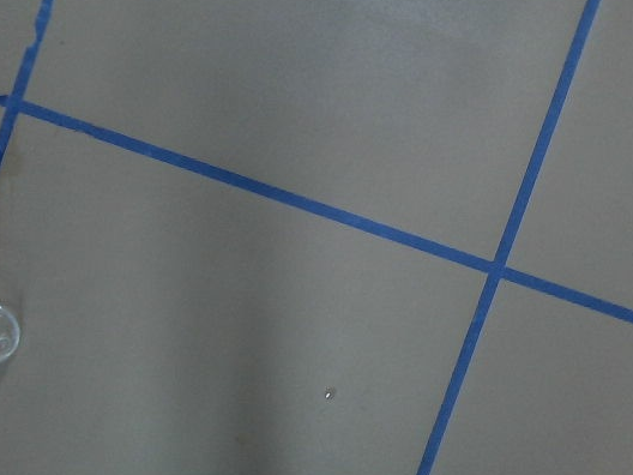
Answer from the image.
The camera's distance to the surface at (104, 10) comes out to 42.6 centimeters.
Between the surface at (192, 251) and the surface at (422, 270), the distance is 18.1 centimeters.
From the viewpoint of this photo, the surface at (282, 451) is 44.3 centimeters away.
